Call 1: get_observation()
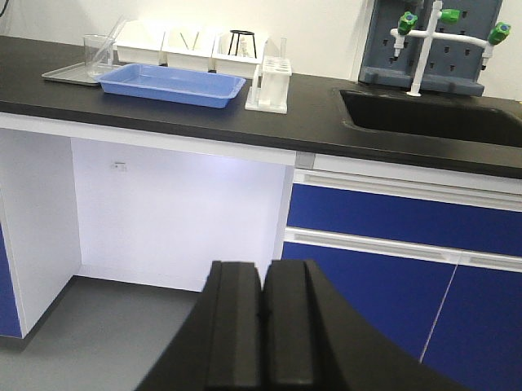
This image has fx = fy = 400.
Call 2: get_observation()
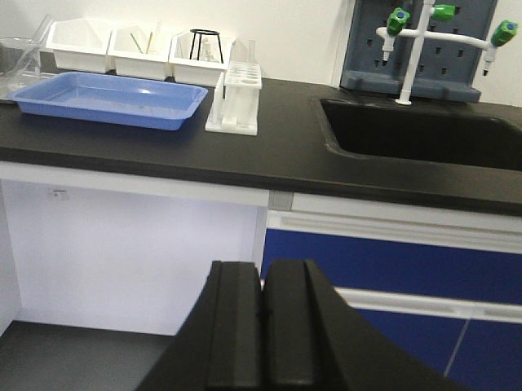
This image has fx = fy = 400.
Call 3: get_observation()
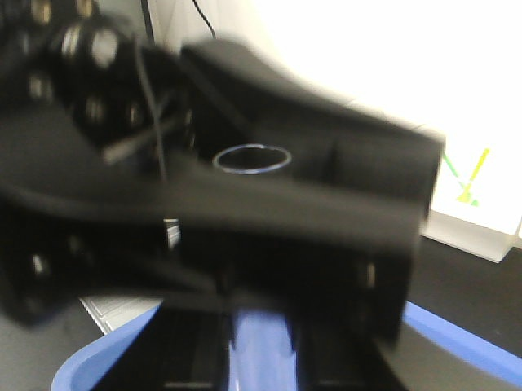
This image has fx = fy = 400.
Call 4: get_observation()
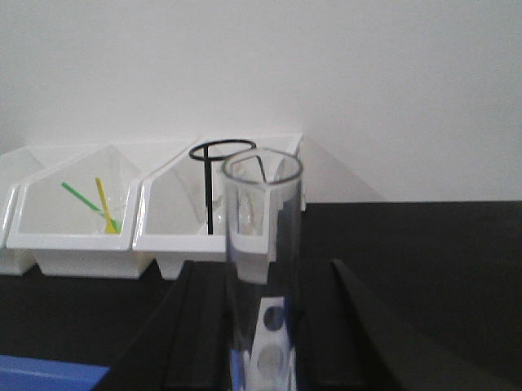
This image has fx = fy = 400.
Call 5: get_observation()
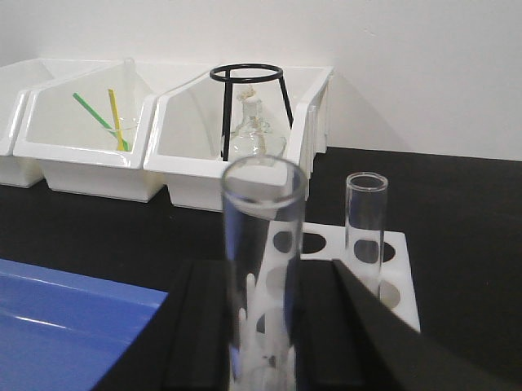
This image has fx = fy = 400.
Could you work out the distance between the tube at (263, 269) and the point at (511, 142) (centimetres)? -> Roughly 53 cm
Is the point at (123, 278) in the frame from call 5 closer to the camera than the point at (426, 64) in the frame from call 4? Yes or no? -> Yes
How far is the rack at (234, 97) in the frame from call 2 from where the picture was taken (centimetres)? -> Roughly 77 cm
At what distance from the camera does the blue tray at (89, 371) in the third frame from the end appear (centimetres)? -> Roughly 32 cm
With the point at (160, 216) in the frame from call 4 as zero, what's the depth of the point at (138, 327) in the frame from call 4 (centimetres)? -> Roughly -7 cm
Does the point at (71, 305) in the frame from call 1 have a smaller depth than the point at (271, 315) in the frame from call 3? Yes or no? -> No
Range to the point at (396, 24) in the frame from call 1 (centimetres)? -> Roughly 134 cm
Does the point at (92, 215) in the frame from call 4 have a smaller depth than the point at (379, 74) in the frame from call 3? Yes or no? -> Yes
